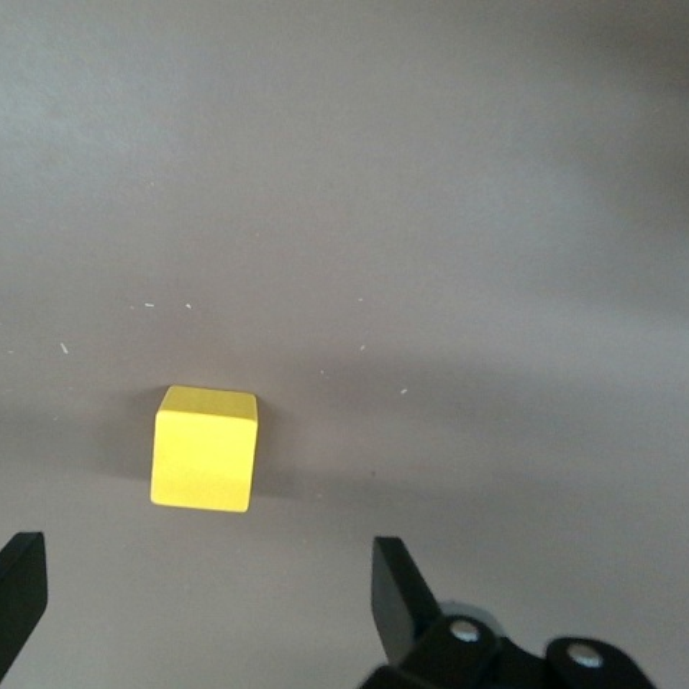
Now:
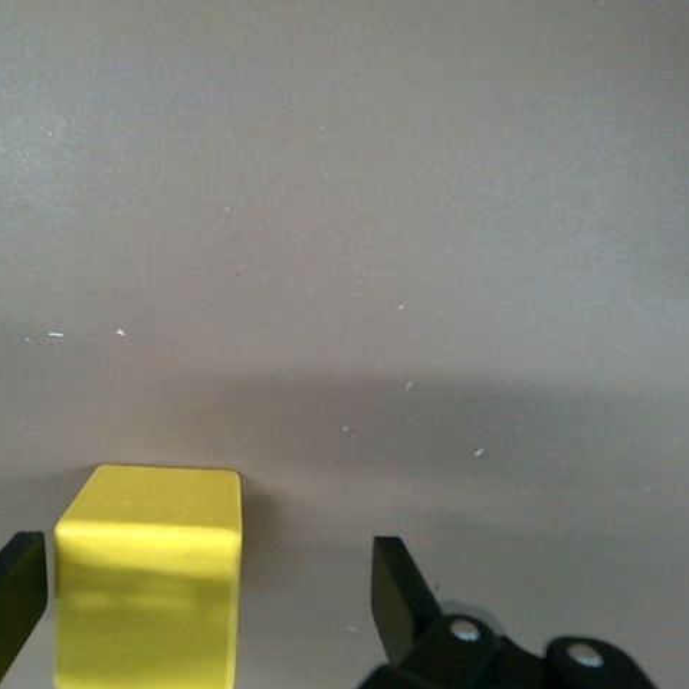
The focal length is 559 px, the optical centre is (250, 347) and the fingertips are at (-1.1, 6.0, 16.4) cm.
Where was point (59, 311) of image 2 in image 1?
[151, 290]
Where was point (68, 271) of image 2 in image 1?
[159, 267]
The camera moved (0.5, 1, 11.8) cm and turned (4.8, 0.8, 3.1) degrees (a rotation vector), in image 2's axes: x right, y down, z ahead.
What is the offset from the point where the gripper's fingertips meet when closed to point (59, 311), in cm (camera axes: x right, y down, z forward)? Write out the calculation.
Same point in image 1: (151, 290)
Lens distortion: small
Corrected for the turn = (151, 290) rotated by (-4.8, -0.8, -3.1) degrees = (142, 343)
Parallax in x = 142 − 59 = 83 px
Pixels from centre = 142 − 250 = -108 px
Depth = (focal length × move right − pixels from centre × move ahead) / parallax = (559 × 0.5 − (-108) × 11.8) / 83 = (279.5 − (-1274.4)) / 83 = 1553.9 / 83 = 18.7 cm
Right of the camera = (x − centre x) × depth / focal length = (59 − 250) × 18.7 / 559 = -6.4 cm
Down from the camera = (y − centre y) × depth / focal length = (311 − 347) × 18.7 / 559 = -1.2 cm
From the fingertips = (right, down, depth) − fingertips = (-6.4, -1.2, 18.7) − (-1.1, 6.0, 16.4) = (-5.3, -7.2, 2.3) cm
If I closed now, would that point be between the fingertips? no
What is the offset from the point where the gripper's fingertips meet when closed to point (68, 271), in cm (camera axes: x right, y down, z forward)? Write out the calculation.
Same point in image 1: (159, 267)
Lens distortion: small
Corrected for the turn = (159, 267) rotated by (-4.8, -0.8, -3.1) degrees = (149, 319)
Parallax in x = 149 − 68 = 81 px
Pixels from centre = 149 − 250 = -101 px
Depth = (focal length × move right − pixels from centre × move ahead) / parallax = (559 × 0.5 − (-101) × 11.8) / 81 = (279.5 − (-1191.8)) / 81 = 1471.3 / 81 = 18.2 cm
Right of the camera = (x − centre x) × depth / focal length = (68 − 250) × 18.2 / 559 = -5.9 cm
Down from the camera = (y − centre y) × depth / focal length = (271 − 347) × 18.2 / 559 = -2.5 cm
From the fingertips = (right, down, depth) − fingertips = (-5.9, -2.5, 18.2) − (-1.1, 6.0, 16.4) = (-4.8, -8.5, 1.8) cm
If I closed now, would that point be between the fingertips? no
